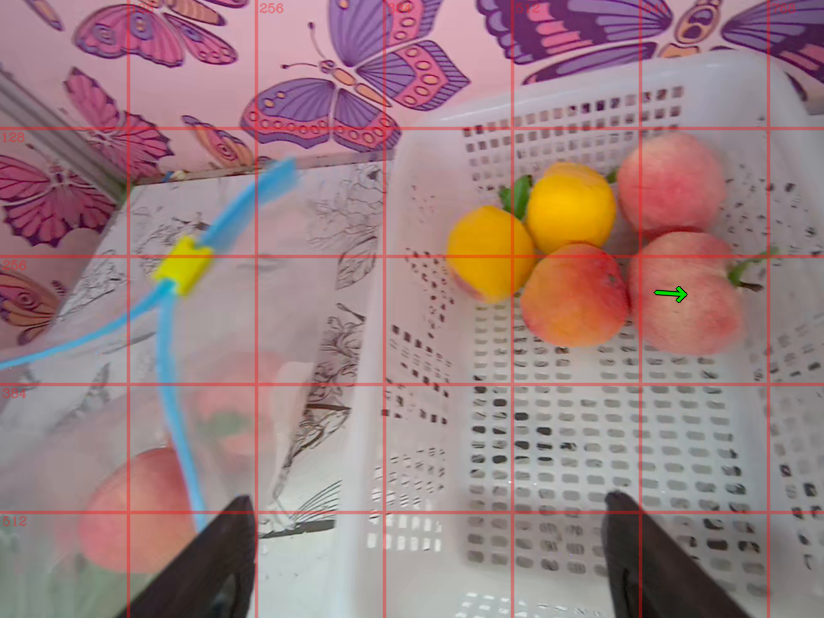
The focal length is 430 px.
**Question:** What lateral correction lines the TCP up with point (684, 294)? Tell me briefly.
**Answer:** To be in line with point (684, 294), the fingertips should slide 6.1 in right.

